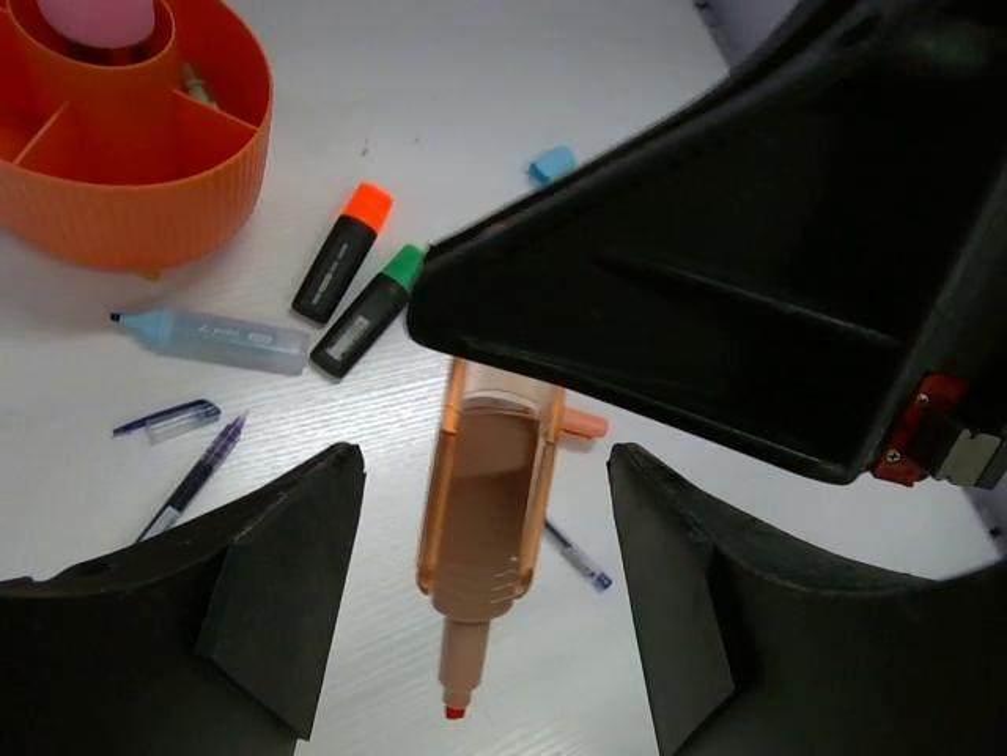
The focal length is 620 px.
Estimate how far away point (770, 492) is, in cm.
47.6
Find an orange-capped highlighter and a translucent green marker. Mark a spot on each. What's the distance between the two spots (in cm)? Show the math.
Orange-capped highlighter: at (343, 251), depth ≈ 38.7 cm
Translucent green marker: at (383, 300), depth ≈ 38.5 cm
Gap in the image plane ≈ 4.0 cm
Depth gap = 38.7 - 38.5 = 0.2 cm
Straight-line distance = √(gap in the image plane² + depth gap²) = √(4.0² + 0.2²) = 4.0 cm
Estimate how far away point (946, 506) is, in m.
0.554
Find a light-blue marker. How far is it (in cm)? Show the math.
Pixel: (173, 331)
Edges: (205, 359), (212, 316)
Apparent size = √((212 - 205)² + (359 - 316)²) = 44 px
True size ≈ 2.5 cm
Depth = focal length × true size / apparent size = 620 × 2.5 / 44 = 35.2 cm
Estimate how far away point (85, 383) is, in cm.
31.6
